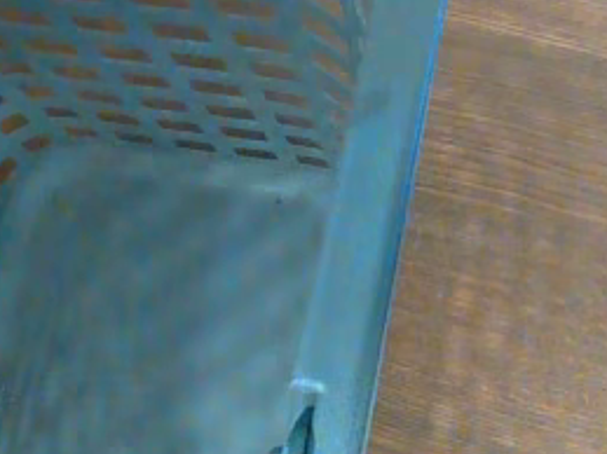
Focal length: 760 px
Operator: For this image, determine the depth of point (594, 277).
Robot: 41.2 centimetres.
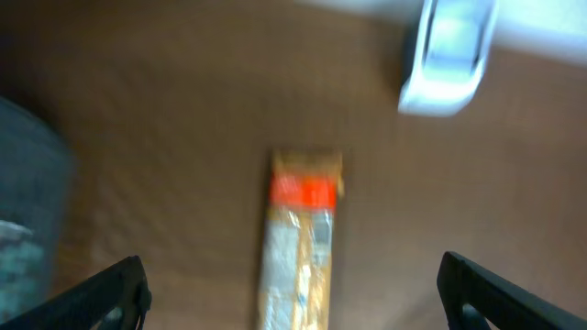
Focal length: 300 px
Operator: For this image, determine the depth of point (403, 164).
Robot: 39.8 centimetres.
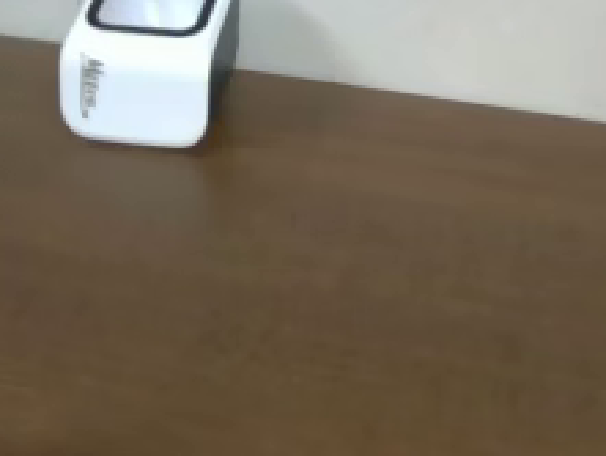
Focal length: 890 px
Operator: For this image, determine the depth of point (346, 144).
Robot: 55.9 centimetres.
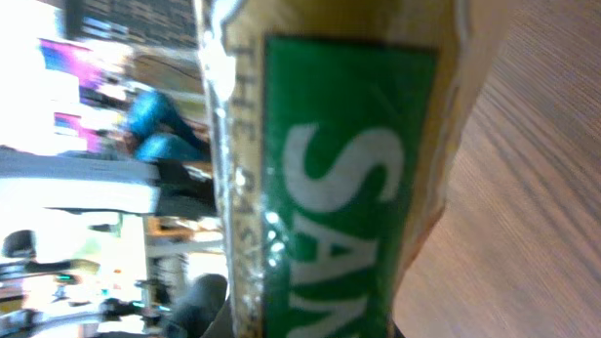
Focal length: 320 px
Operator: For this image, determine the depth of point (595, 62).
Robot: 18.2 centimetres.
